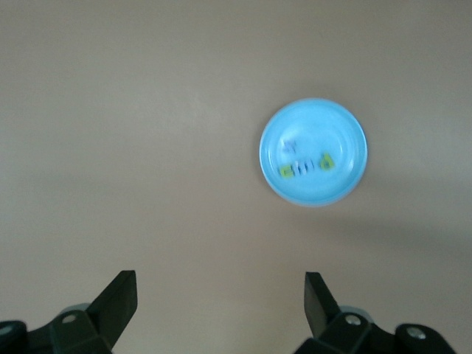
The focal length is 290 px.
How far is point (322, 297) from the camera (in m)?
0.122
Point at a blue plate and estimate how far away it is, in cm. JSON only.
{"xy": [313, 144], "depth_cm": 56.0}
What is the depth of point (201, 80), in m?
0.582
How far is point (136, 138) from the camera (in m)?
0.619
